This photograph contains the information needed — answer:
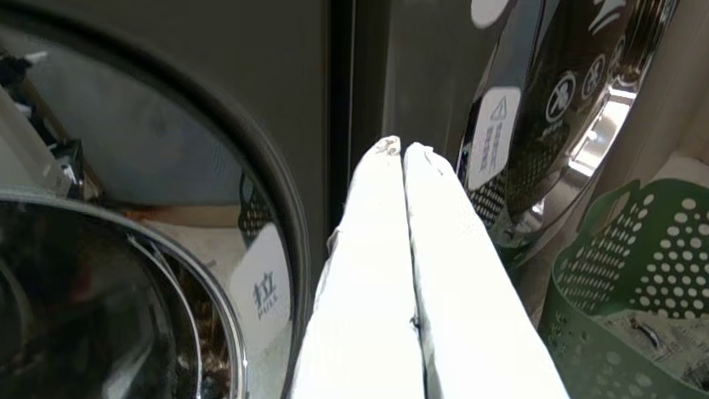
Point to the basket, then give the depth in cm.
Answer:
[690,269], 95.5 cm

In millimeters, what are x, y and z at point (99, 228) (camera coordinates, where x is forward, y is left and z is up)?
(239, 112, -12)

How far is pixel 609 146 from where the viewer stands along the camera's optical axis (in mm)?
794

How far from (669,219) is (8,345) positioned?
3.225 feet

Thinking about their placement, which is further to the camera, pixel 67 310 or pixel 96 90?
pixel 67 310

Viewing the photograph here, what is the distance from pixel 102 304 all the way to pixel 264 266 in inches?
4.18

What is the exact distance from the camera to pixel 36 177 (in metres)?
0.204

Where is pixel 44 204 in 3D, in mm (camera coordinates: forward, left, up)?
(212, 120, -2)

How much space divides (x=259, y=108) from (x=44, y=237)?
11.6cm

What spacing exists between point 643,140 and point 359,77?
2.699 ft

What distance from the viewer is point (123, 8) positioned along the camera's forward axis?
0.645 ft

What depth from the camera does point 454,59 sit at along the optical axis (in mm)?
383

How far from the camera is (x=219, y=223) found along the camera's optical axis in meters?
0.298

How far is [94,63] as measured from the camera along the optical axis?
20.0 cm

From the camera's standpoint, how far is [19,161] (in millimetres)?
196

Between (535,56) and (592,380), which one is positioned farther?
(592,380)

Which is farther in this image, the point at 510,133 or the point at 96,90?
the point at 510,133

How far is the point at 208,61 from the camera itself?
240mm
